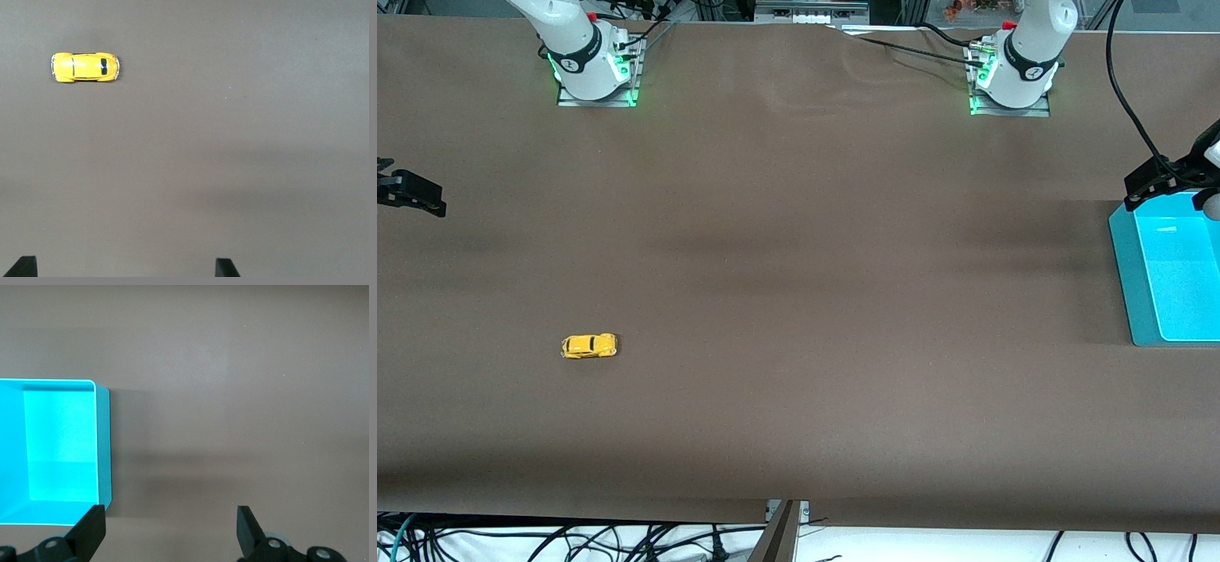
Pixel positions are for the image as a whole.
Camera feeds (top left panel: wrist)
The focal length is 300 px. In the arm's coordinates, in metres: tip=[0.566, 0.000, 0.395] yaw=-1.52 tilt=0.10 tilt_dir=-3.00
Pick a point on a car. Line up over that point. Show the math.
Car: pixel (85, 68)
Spot straight below the gripper: (138, 141)
Error right in the image ≈ -0.082 m
Error up in the image ≈ 0.126 m
Image right, in the arm's axes = (cos(yaw), sin(yaw)) = (cos(-1.52), sin(-1.52)) = (0.051, -0.999)
Image up, in the arm's axes = (-sin(yaw), cos(yaw)) = (0.999, 0.051)
Move = error right * image right + error up * image up = -0.082 * (0.051, -0.999) + 0.126 * (0.999, 0.051) = (0.122, 0.088) m
New position = tip + move = (0.566, 0.000) + (0.122, 0.088) = (0.688, 0.088) m
Length of the move = sqrt(0.122^2 + 0.088^2) = 0.150 m
Already lined up (within 0.02 m)? 0.150 >= 0.02, so no
